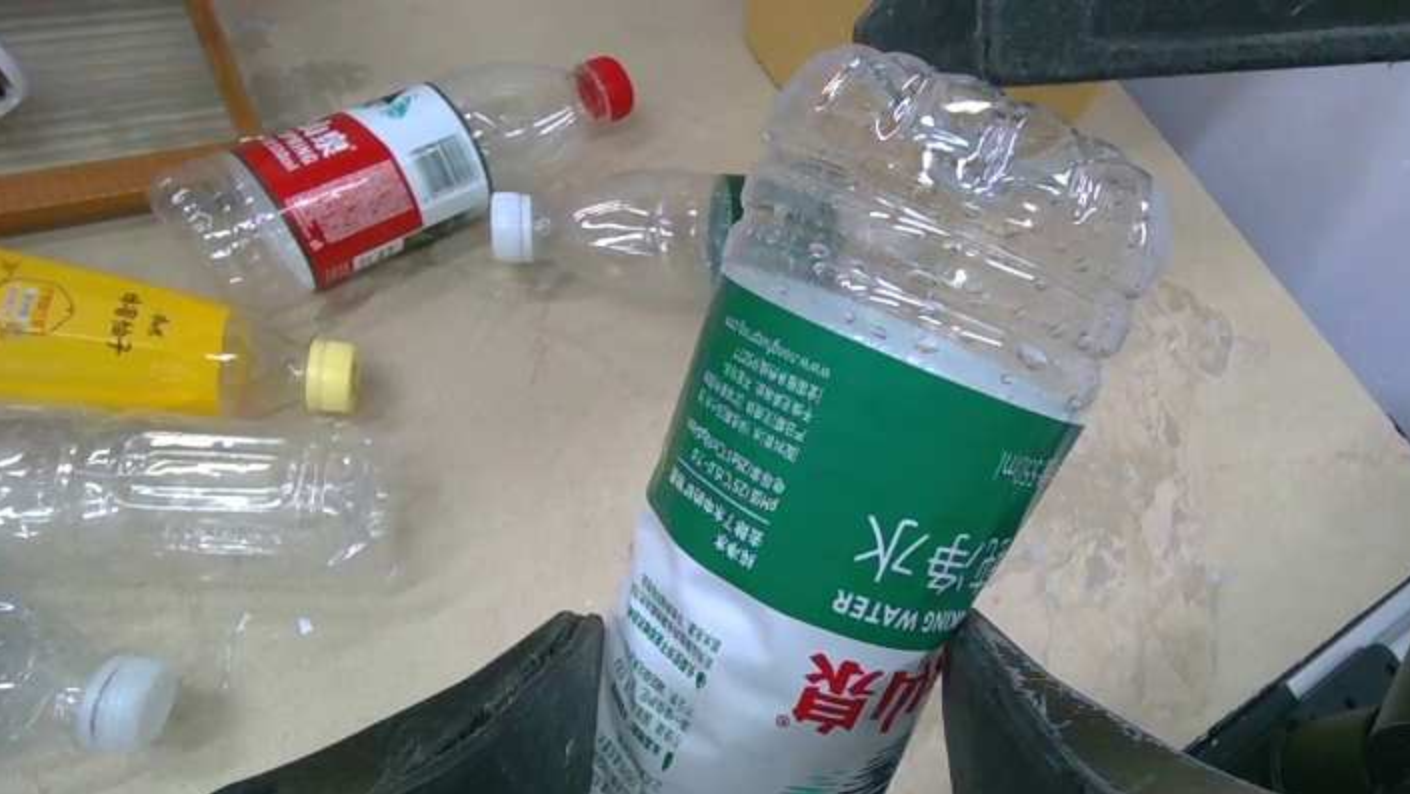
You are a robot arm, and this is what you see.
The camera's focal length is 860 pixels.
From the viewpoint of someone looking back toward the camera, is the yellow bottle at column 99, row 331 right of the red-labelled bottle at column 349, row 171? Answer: yes
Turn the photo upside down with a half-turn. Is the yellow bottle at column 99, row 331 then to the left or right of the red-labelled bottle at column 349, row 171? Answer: right
